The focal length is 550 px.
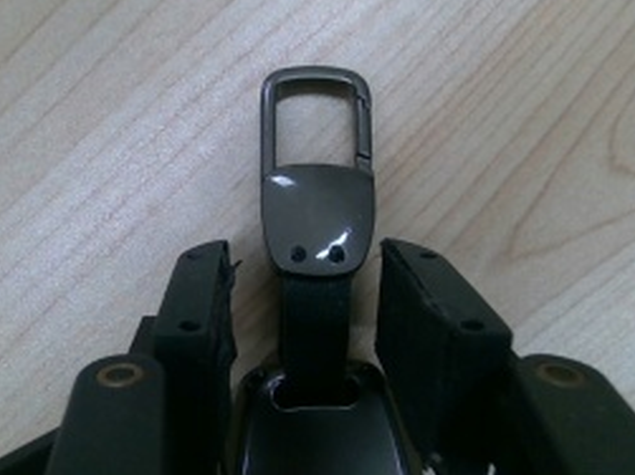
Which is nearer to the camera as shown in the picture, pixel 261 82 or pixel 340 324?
pixel 340 324

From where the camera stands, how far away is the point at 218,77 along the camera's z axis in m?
0.113

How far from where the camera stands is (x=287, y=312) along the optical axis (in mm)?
86

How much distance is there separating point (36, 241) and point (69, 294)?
13 mm

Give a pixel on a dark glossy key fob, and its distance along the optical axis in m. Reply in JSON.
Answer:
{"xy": [325, 471], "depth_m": 0.083}

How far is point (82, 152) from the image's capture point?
11.0 centimetres

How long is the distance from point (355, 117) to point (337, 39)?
0.017 meters

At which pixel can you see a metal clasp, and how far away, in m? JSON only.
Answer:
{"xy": [317, 104], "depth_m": 0.115}

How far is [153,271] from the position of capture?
0.371 feet

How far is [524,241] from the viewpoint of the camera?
4.79 inches

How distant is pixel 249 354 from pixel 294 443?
0.031m

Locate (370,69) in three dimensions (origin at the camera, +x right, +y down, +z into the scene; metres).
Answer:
(0.010, -0.035, 0.116)

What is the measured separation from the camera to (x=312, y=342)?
0.287ft

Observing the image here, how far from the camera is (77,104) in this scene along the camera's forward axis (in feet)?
0.360

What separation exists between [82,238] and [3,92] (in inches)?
1.36

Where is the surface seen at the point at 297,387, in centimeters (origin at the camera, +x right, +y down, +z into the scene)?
(-0.3, 2.4, 8.8)

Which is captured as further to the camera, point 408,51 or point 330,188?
point 408,51

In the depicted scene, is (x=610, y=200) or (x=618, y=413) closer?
(x=618, y=413)

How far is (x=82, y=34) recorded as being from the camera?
0.109 meters
